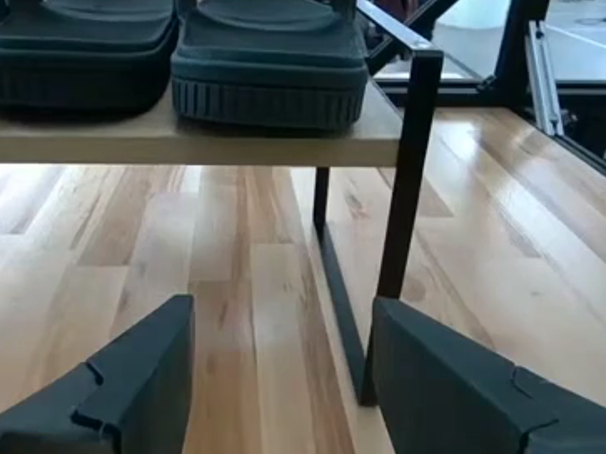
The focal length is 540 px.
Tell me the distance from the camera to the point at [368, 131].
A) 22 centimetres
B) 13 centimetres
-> A
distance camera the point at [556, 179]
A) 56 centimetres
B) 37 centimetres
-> A
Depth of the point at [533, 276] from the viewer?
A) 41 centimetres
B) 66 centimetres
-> A
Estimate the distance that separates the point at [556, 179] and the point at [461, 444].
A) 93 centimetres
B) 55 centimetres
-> B
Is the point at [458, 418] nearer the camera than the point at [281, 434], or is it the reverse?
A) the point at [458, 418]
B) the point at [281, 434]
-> A
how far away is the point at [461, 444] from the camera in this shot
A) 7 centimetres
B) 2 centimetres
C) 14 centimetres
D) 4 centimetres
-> A
